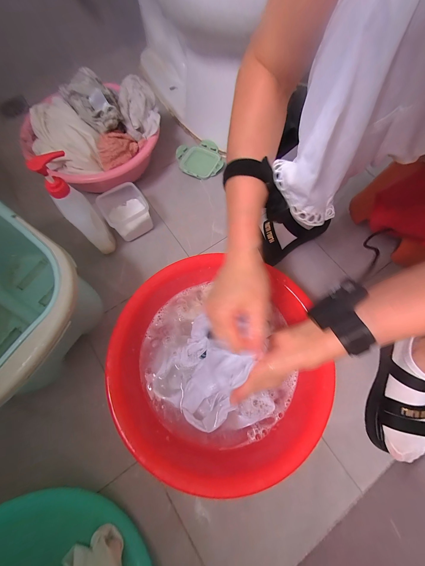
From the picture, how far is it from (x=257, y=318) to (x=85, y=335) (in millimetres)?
390

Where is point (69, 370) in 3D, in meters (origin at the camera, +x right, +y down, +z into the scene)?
(-0.291, 0.178, 0.459)

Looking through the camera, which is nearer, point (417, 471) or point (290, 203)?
point (290, 203)

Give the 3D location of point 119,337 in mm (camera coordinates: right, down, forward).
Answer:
(-168, 99, 407)

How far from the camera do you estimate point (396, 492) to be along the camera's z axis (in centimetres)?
38.8

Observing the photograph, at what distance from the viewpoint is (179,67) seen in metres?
0.704

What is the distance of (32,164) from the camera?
34.8cm

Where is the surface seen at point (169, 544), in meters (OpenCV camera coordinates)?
(-0.076, 0.462, 0.397)

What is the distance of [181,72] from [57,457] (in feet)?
3.473

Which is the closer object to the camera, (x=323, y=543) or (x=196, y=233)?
(x=323, y=543)

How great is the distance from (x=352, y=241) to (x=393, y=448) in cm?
45.8

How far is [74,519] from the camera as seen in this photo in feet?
1.217

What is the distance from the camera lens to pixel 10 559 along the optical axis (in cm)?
32.8

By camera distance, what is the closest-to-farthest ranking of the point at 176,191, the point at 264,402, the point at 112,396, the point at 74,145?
the point at 112,396 < the point at 264,402 < the point at 74,145 < the point at 176,191

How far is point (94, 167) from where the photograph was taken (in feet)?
1.735

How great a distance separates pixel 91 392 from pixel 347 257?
2.250ft

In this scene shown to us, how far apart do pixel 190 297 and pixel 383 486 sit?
19.63 inches

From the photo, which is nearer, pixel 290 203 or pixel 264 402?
pixel 290 203

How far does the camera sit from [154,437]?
14.76 inches

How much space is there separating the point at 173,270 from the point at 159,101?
25.29 inches

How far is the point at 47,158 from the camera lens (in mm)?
350

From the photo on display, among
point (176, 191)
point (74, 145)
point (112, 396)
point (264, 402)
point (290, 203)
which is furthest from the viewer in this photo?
point (176, 191)

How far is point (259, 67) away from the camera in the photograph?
0.839 feet
